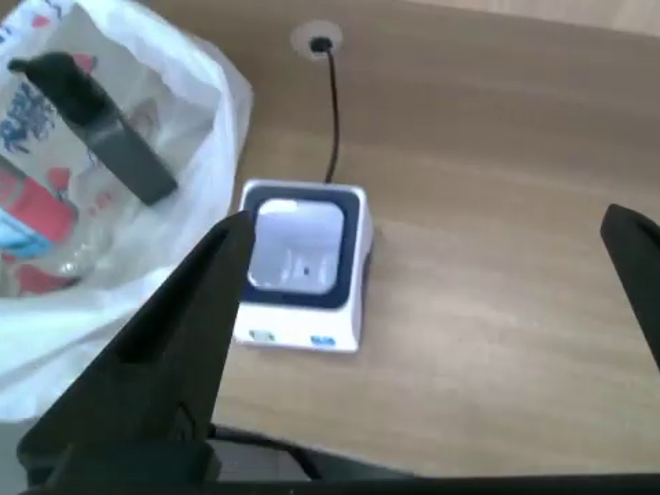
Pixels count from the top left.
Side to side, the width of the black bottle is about 3.7 centimeters.
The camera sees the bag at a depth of 31.5 centimeters.
